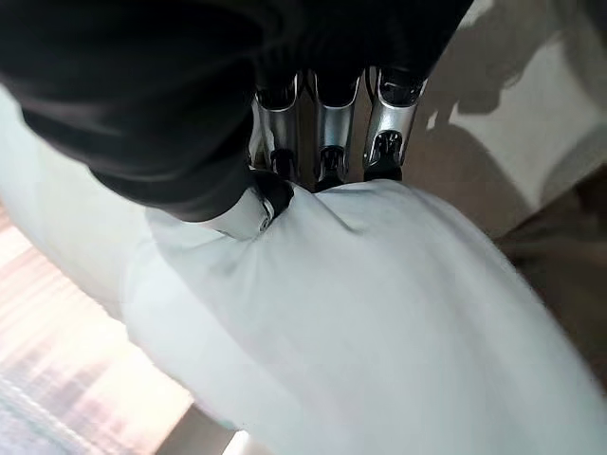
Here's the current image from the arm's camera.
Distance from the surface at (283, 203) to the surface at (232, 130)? approximately 3.4 cm
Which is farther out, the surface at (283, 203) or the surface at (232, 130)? the surface at (283, 203)
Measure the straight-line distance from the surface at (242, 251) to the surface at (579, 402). approximately 11.0 cm
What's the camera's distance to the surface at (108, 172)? approximately 6.7 cm
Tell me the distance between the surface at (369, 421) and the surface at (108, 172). approximately 9.7 cm
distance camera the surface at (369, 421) approximately 9.0 cm
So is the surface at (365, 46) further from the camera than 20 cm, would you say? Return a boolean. false
